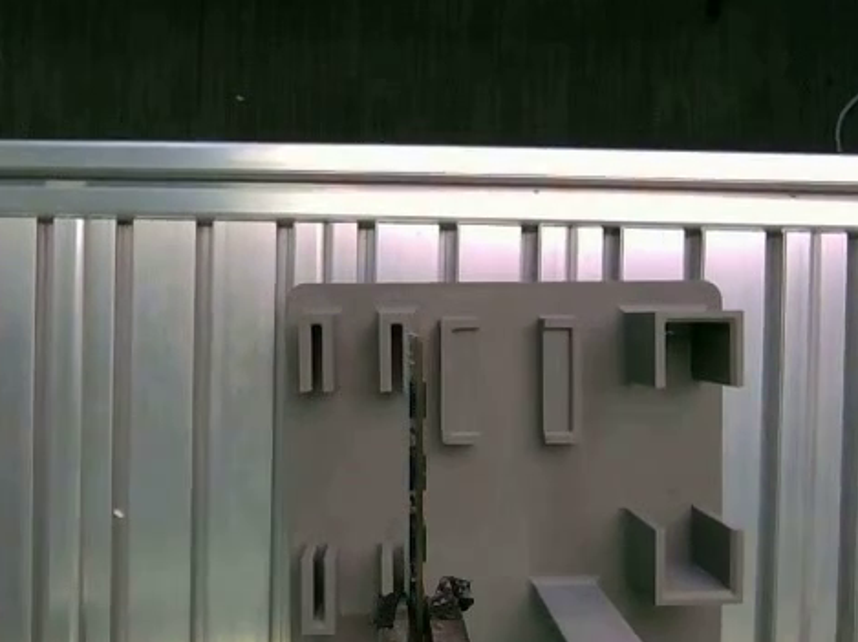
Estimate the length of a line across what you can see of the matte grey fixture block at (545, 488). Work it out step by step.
True span ≈ 21.1 cm
Edge pixels: (278, 488), (719, 488)
Span in pixels = 719 − 278 = 441 px
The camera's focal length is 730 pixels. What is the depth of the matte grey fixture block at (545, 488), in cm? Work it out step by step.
Distance = focal length × true span ÷ span in pixels = 730 × 21.1 ÷ 441 = 34.9 cm
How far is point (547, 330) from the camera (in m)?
0.336
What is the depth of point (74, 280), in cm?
35.4
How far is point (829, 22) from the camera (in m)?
1.179
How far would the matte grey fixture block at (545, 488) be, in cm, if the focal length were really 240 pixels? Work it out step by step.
Distance = focal length × true span ÷ span in pixels = 240 × 21.1 ÷ 441 = 11.5 cm
